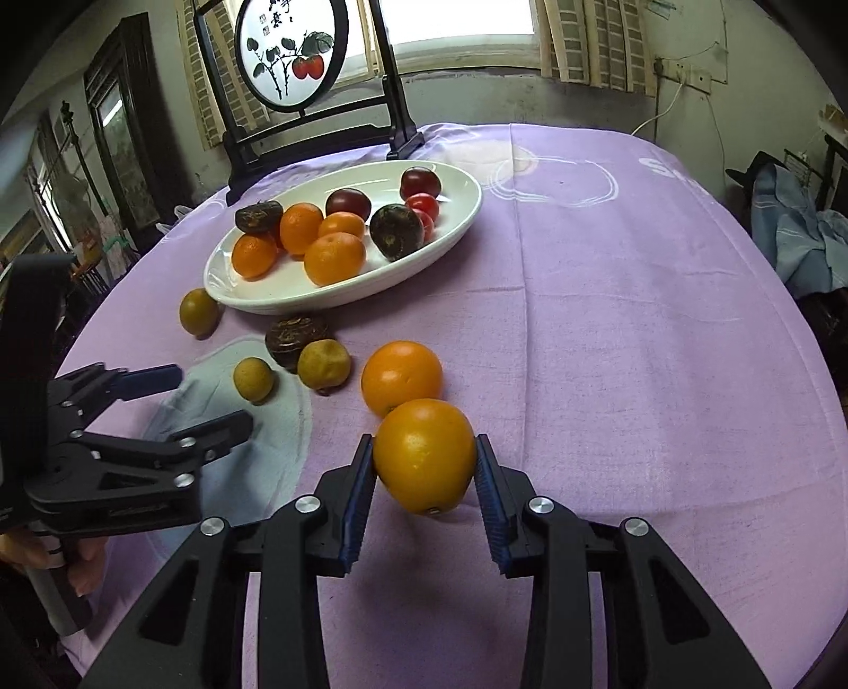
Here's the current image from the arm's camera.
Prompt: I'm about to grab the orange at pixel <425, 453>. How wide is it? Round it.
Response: That'd be about 3cm.

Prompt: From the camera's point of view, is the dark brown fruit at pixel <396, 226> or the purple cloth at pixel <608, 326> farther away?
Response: The dark brown fruit sits farther back.

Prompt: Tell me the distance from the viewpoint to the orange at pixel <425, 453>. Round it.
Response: 10cm from the camera.

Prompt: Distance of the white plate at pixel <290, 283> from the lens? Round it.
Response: Around 24cm.

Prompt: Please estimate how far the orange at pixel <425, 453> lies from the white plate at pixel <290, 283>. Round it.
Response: I'd say 20cm.

